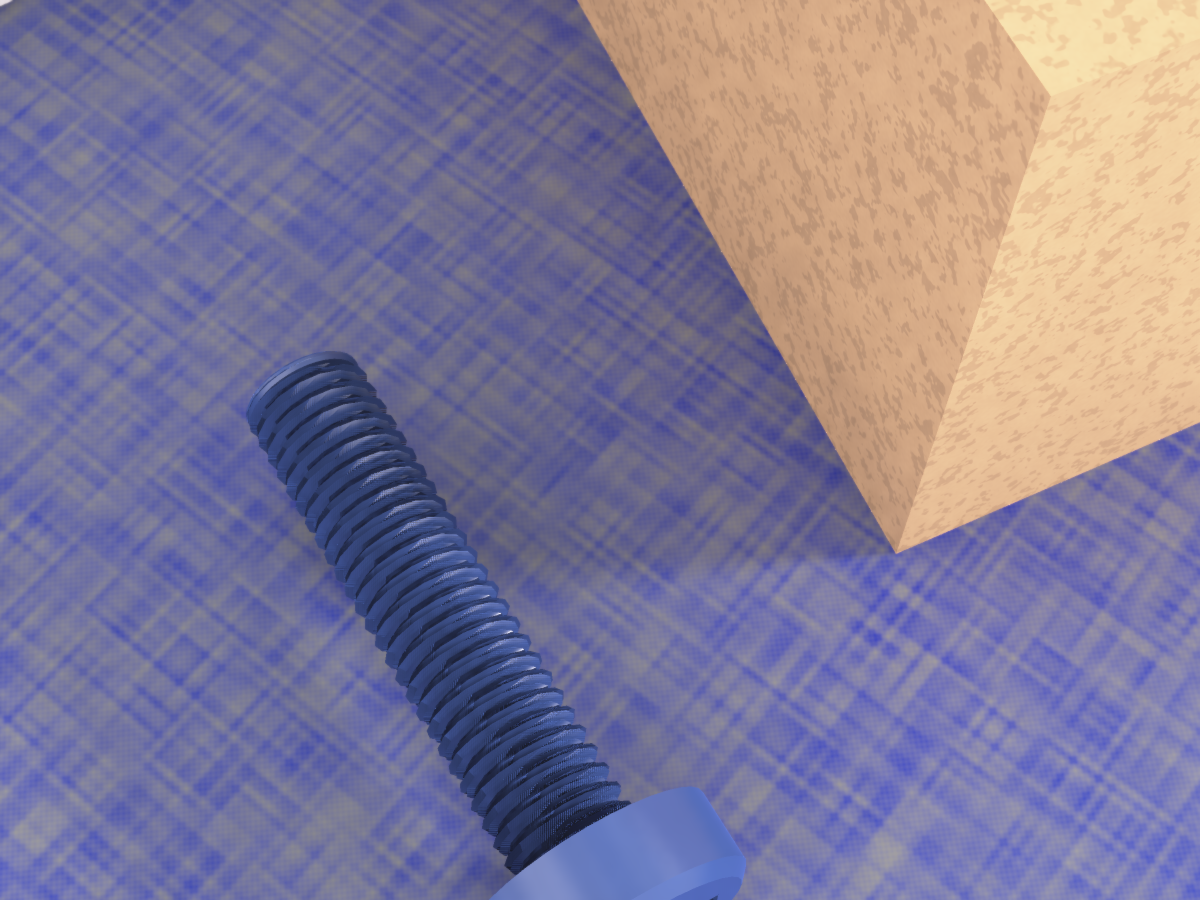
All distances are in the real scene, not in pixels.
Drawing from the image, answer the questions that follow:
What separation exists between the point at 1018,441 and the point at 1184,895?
71mm

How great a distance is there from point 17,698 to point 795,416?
131mm

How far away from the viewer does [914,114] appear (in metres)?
0.251

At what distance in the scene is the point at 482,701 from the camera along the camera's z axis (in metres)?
0.283

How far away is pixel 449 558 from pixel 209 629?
46 mm

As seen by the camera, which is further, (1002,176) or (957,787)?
(957,787)

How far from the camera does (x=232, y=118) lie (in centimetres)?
36.0

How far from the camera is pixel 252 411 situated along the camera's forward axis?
0.308 metres

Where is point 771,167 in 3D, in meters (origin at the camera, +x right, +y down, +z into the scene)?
(0.026, -0.043, 0.308)

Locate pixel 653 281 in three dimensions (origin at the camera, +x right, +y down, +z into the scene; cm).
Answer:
(0.9, -2.9, 34.6)

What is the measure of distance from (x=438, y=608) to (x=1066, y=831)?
100 millimetres

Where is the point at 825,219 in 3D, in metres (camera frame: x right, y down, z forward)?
(0.033, -0.034, 0.295)

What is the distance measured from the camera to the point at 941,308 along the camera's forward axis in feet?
0.875

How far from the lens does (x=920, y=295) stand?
272 millimetres

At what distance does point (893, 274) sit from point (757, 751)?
0.078 metres

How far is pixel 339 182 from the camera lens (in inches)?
13.95

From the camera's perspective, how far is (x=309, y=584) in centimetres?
32.0

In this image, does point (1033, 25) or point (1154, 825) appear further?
point (1154, 825)

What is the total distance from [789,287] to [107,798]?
0.431 feet

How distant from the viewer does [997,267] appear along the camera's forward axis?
247 mm
